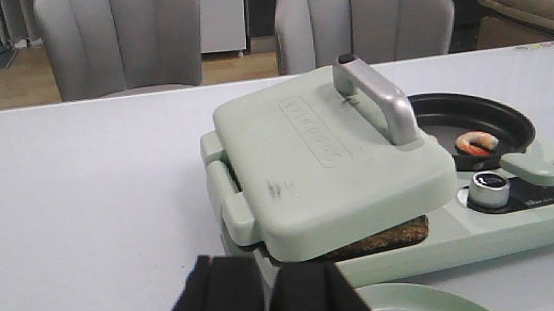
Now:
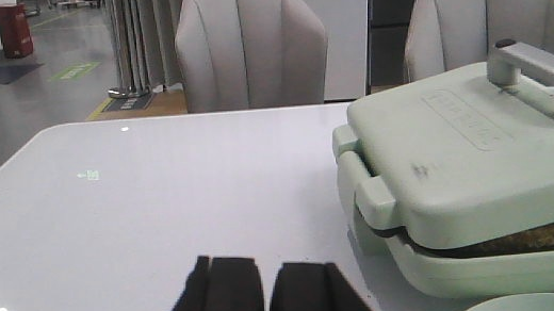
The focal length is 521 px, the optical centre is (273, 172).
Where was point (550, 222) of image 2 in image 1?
[378, 230]
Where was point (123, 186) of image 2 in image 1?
out of view
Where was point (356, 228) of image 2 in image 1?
[225, 237]
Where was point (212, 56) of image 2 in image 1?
[77, 21]
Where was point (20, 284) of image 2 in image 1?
out of view
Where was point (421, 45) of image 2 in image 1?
[289, 13]
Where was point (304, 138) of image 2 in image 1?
[178, 129]
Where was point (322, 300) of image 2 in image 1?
on the gripper
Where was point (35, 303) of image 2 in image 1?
out of view
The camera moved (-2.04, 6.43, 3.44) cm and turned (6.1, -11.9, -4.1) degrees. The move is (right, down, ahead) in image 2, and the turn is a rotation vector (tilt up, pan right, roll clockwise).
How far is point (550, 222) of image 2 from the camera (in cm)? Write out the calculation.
Match in image 1: (378, 230)
Lens distortion: small
With the camera's turn undone = (378, 230) rotated by (-6.1, 11.9, 4.1) degrees = (494, 305)
Parallax in y = 305 - 222 = 83 px
Pixels from centre = 305 - 172 = 133 px
Depth = (focal length × move down - pixels from centre × move ahead) / parallax = (521 × 6.43 - 133 × 3.44) / 83 = (3350.03 - 457.52) / 83 = 2892.51 / 83 = 34.8 cm
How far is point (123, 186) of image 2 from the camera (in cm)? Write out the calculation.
Match in image 1: out of view, so can't triangulate
Depth ≈ 64.2 cm
